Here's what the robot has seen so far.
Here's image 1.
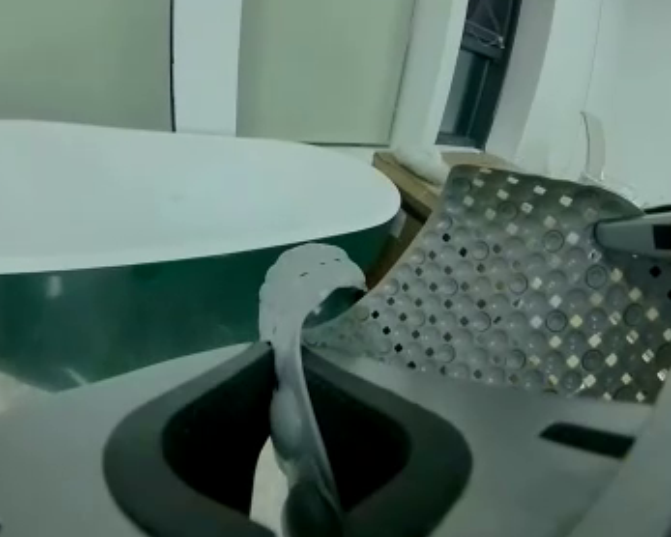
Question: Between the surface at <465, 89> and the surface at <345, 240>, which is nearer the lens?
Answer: the surface at <345, 240>

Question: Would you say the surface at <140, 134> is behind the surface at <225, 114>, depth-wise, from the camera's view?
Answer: no

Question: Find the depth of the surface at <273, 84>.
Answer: 95.0 cm

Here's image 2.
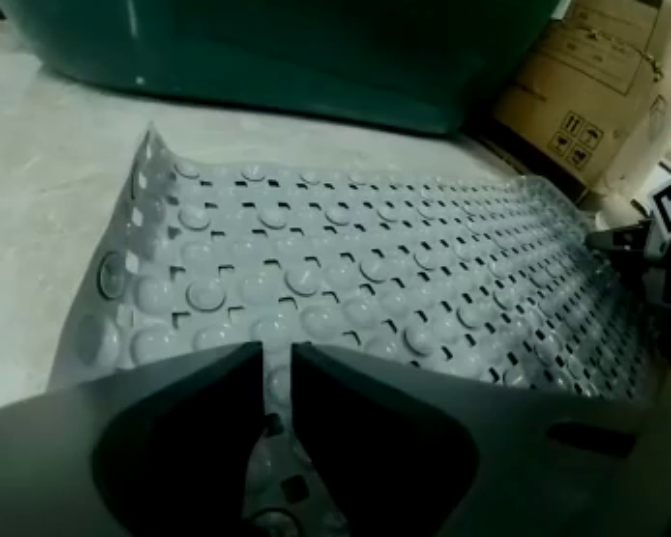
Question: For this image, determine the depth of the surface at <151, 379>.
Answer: 7.2 cm

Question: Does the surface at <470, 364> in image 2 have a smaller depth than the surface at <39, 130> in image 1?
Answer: yes

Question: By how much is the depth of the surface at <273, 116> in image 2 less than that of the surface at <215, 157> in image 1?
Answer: 42.5 cm

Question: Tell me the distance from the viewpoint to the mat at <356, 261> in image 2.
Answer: 20.1 cm

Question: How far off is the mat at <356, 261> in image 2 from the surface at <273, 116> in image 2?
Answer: 24.8 cm

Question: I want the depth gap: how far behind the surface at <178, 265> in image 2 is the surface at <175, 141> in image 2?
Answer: 7.9 cm

